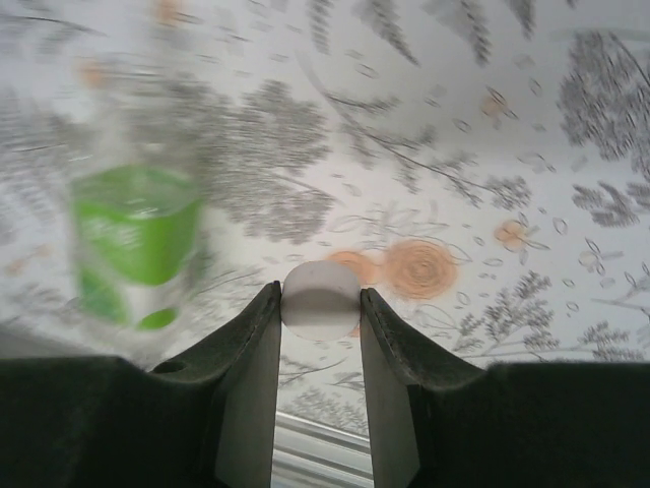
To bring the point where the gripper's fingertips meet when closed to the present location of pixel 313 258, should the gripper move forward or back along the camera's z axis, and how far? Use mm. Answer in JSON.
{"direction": "forward", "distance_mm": 90}

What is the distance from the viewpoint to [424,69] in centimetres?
18.1

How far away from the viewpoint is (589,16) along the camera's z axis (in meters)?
0.160

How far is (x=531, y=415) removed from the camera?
0.032 metres

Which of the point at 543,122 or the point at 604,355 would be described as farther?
the point at 604,355

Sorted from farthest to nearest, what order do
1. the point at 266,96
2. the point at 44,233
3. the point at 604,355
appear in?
the point at 44,233 → the point at 604,355 → the point at 266,96

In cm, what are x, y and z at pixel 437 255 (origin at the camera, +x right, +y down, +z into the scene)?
(6.1, 0.7, 22.1)

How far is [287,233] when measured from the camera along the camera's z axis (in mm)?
236

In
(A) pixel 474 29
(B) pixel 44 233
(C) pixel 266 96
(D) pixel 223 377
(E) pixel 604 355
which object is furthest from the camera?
(B) pixel 44 233

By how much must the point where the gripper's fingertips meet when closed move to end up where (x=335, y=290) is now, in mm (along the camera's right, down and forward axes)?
(5, -3, -11)

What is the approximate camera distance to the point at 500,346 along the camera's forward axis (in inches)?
9.36

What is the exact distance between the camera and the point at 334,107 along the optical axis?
7.79 inches

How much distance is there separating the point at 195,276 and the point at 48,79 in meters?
0.140

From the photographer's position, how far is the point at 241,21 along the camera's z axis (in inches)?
7.47

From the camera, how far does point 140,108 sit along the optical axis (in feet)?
0.726

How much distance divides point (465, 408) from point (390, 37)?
0.578ft

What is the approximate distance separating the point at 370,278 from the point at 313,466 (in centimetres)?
19.3

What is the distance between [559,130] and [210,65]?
0.560ft

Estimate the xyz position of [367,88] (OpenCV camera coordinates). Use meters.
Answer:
(0.019, -0.073, 0.191)

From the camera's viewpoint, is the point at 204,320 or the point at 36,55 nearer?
the point at 36,55

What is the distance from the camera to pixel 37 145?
0.248m

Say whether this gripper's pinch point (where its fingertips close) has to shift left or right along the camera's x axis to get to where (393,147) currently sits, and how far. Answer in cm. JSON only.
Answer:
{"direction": "right", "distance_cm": 3.5}

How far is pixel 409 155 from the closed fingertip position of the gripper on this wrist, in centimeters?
9.2

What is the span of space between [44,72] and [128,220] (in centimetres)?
11.6

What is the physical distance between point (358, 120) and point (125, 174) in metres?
0.122

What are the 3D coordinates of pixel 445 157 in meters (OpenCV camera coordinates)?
(0.058, -0.042, 0.197)

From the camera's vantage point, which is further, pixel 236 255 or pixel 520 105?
pixel 236 255
